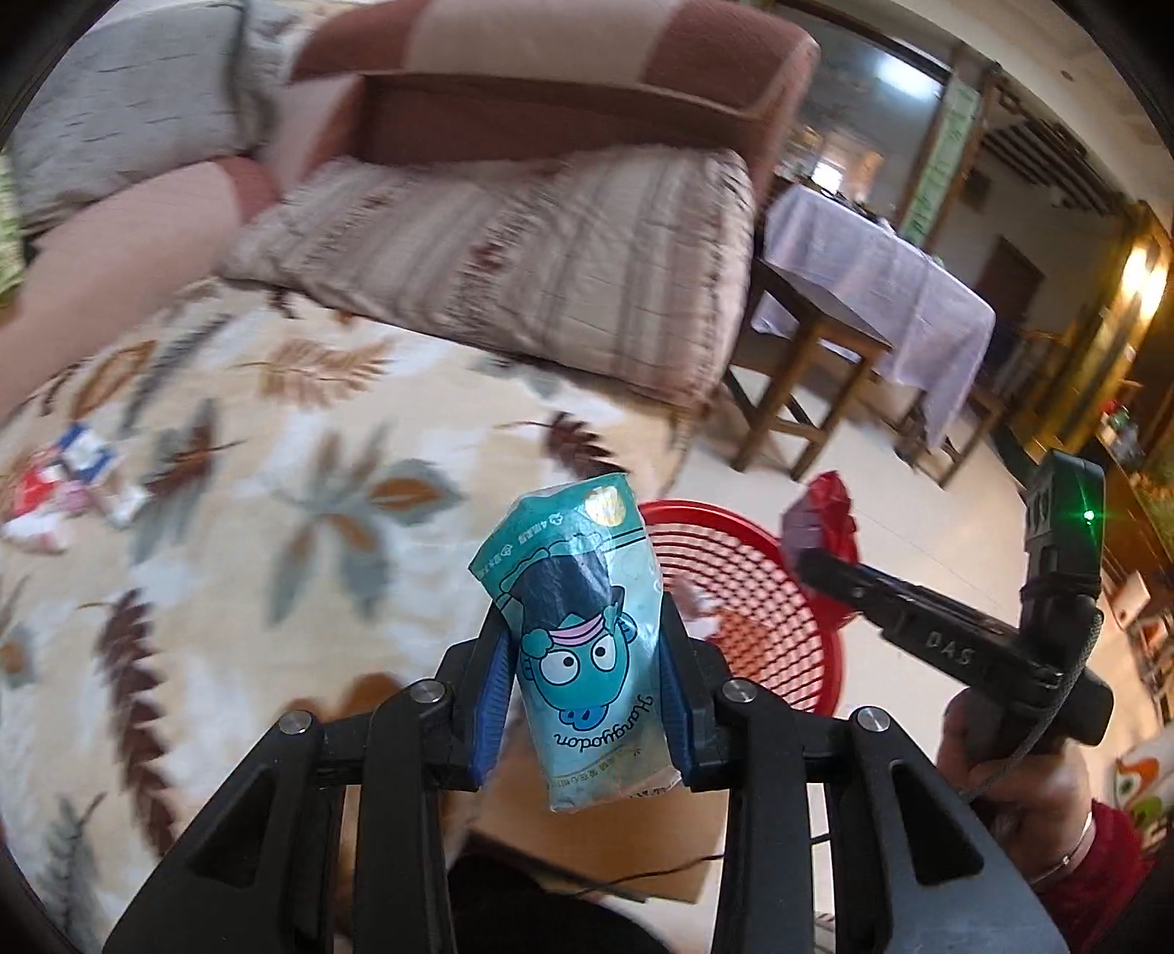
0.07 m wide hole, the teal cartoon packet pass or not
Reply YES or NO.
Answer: YES
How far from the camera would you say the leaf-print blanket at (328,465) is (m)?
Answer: 0.292 m
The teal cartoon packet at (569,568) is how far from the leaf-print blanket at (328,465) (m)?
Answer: 0.269 m
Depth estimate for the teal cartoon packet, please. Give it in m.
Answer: 0.097 m
